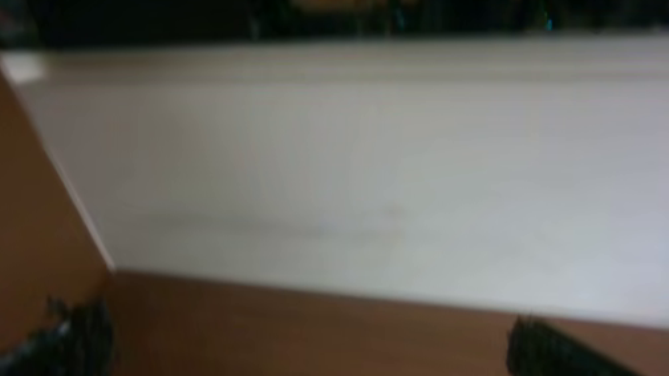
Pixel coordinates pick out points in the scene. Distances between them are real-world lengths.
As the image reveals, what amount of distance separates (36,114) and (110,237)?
0.245 metres

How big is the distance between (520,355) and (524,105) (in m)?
0.450

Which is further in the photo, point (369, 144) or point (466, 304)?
point (466, 304)

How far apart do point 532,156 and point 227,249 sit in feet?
1.596

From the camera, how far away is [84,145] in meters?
0.649

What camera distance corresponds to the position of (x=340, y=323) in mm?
647

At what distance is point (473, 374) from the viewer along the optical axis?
1.865 feet

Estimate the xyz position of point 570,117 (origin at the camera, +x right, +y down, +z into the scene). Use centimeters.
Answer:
(26.4, -7.9, 49.0)

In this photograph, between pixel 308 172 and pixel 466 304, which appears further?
pixel 466 304

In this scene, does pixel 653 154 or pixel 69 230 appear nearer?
pixel 653 154

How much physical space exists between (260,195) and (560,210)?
1.344 feet

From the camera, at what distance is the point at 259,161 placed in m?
0.605

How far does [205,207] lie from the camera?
2.225 ft

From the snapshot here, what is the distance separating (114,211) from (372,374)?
1.632 ft

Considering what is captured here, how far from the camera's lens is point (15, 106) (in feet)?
1.953

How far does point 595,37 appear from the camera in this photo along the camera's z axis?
17.33 inches

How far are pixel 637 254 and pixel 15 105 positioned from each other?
0.883 m

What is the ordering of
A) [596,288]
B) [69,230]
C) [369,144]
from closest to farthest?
1. [369,144]
2. [596,288]
3. [69,230]

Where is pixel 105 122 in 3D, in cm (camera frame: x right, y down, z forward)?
(-33.5, -9.5, 61.6)

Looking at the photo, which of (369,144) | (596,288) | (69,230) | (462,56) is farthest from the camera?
(69,230)

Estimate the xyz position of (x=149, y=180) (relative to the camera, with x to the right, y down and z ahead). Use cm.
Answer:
(-29.1, -1.2, 66.7)

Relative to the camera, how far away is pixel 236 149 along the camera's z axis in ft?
1.968

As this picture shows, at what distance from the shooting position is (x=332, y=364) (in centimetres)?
59.2
